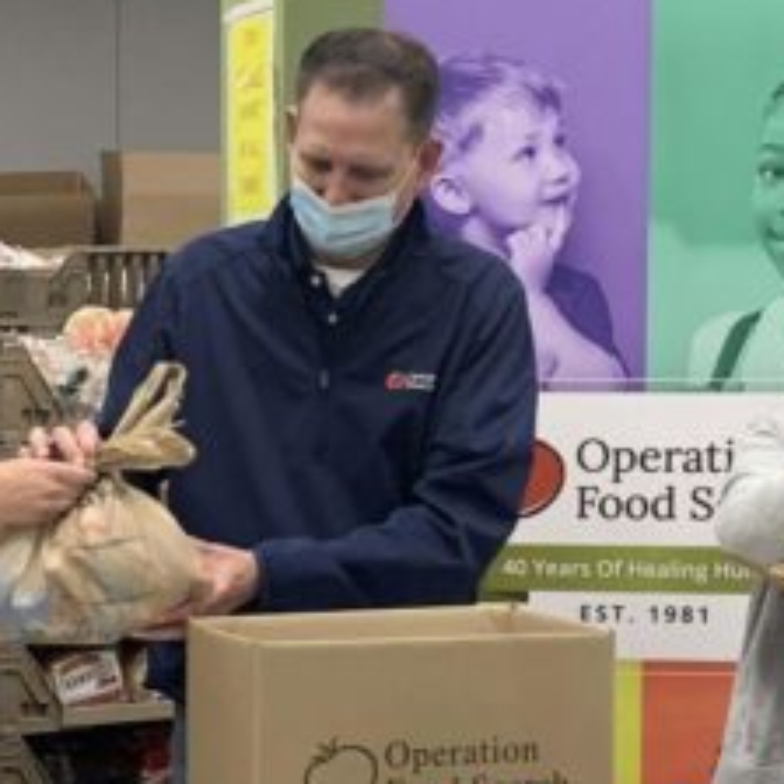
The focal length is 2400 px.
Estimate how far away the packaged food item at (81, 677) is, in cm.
388.5
